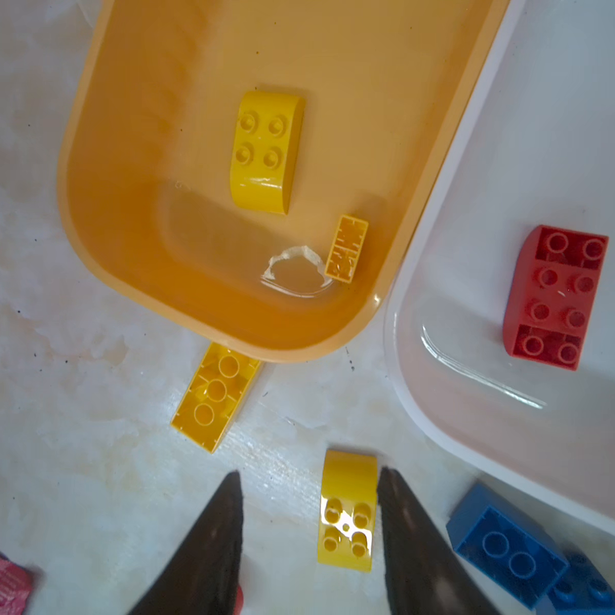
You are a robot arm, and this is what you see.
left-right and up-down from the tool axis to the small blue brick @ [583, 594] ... Right: 14 centimeters / down: 12 centimeters.
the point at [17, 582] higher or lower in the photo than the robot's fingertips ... Lower.
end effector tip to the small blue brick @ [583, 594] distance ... 18 centimeters.
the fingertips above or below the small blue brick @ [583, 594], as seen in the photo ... Above.
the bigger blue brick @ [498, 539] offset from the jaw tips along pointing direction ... 5 centimeters.
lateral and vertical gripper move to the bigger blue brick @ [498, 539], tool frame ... Right: 10 centimeters / down: 10 centimeters.
